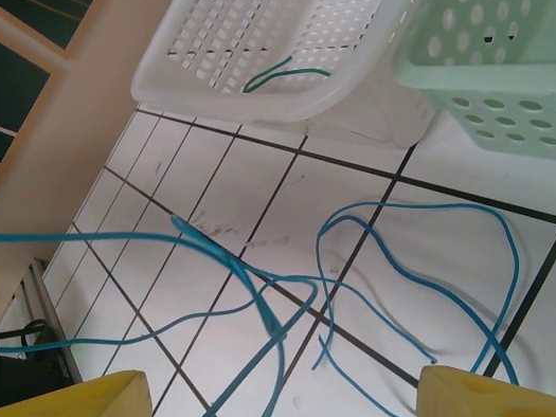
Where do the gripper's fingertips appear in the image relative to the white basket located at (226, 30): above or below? below
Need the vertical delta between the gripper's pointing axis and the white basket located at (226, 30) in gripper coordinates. up by 71 mm
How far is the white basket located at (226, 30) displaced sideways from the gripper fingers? left by 48 mm
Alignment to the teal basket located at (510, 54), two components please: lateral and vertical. right by 129 mm; up by 60 mm
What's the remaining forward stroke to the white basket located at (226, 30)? 365 mm
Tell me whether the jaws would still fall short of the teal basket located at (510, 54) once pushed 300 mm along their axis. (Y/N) N
